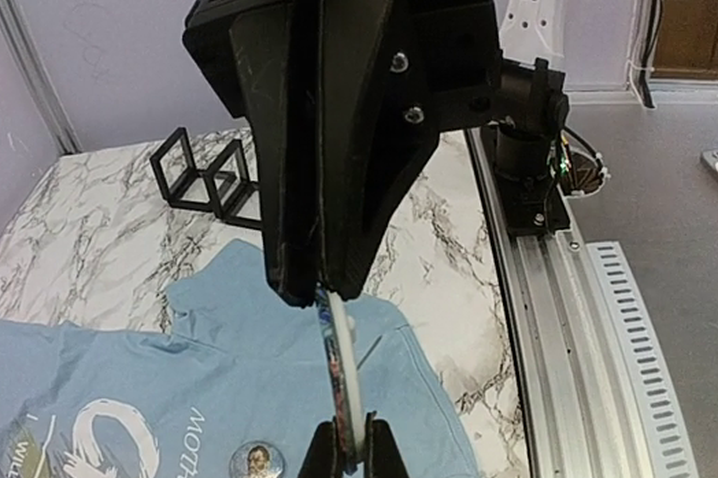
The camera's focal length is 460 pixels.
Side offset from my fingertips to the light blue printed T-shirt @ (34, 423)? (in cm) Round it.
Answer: 31 centimeters left
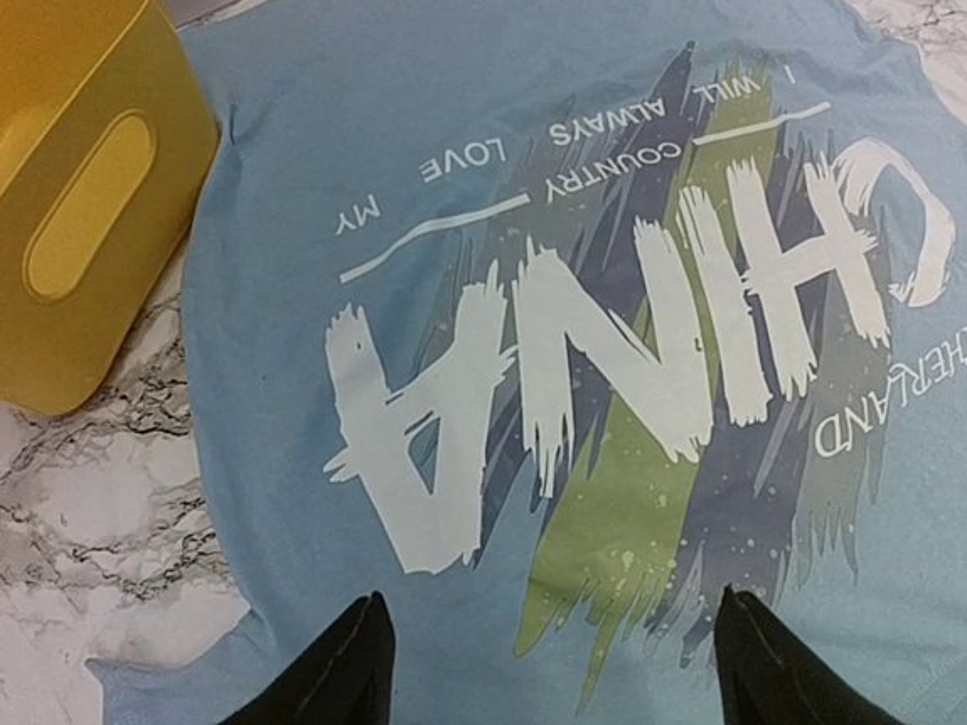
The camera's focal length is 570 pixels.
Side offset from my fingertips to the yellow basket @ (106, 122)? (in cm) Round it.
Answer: 17 centimeters left
